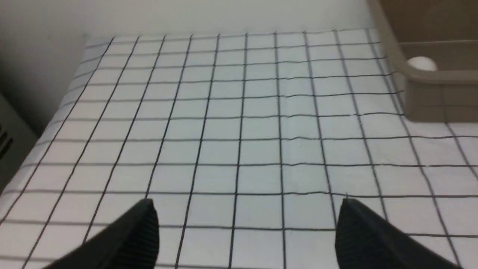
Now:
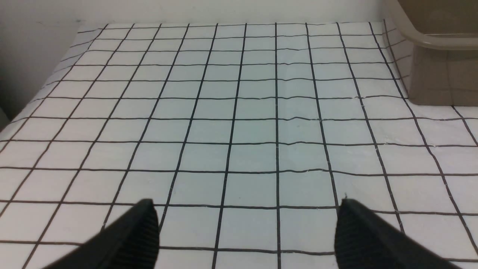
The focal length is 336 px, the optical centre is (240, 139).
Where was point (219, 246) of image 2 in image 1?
[232, 266]
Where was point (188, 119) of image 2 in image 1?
[198, 140]
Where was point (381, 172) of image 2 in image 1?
[377, 193]
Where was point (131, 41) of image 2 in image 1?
[138, 57]
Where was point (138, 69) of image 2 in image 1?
[148, 87]
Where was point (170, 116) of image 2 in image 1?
[181, 137]
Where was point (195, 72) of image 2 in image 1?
[201, 90]
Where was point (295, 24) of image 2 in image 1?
[295, 33]
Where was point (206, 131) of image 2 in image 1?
[215, 152]
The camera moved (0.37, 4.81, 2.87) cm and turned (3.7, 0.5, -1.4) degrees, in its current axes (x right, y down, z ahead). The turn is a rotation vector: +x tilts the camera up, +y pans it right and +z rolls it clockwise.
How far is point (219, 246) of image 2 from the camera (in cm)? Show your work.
Same point in image 1: (232, 266)
Lens distortion: small
Corrected for the turn = (232, 266) rotated by (-3.7, -0.5, 1.4) degrees = (225, 291)
Parallax in y = 291 − 246 = 45 px
Pixels from centre = 291 − 139 = 152 px
Depth = (focal length × move down − pixels from centre × move ahead) ÷ parallax = (336 × 4.81 − 152 × 2.87) ÷ 45 = (1616.16 − 436.24) ÷ 45 = 1179.92 ÷ 45 = 26.2 cm
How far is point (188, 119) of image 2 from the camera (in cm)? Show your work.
Same point in image 1: (198, 140)
Lens distortion: small
Corrected for the turn = (198, 140) rotated by (-3.7, -0.5, 1.4) degrees = (195, 161)
Parallax in y = 161 − 119 = 42 px
Pixels from centre = 161 − 139 = 22 px
Depth = (focal length × move down − pixels from centre × move ahead) ÷ parallax = (336 × 4.81 − 22 × 2.87) ÷ 42 = (1616.16 − 63.14) ÷ 42 = 1553.02 ÷ 42 = 37.0 cm
